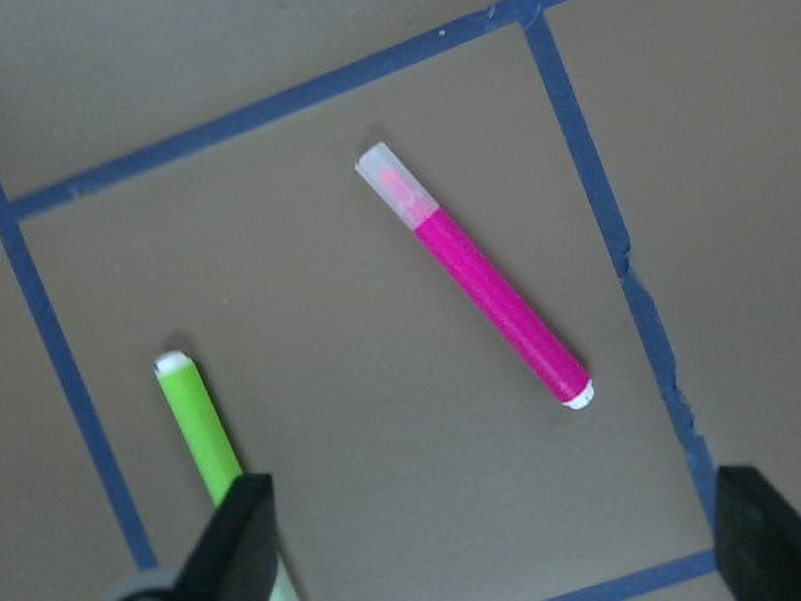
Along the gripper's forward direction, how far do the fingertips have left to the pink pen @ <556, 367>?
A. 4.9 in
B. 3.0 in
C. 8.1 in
A.
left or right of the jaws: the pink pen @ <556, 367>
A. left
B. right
B.
